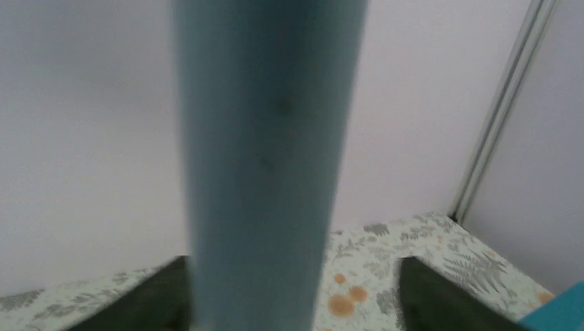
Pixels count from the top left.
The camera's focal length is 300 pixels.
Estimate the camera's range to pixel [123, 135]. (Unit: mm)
Roughly 387 millimeters.

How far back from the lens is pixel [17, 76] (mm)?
321 millimeters or so.

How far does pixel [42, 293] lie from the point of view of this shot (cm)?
Roughly 43.0 centimeters.

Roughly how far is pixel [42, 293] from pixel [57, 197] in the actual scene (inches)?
Around 6.2 inches.

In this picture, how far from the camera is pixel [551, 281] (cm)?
Estimated at 56.6 centimeters.

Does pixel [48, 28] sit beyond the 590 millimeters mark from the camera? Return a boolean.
False

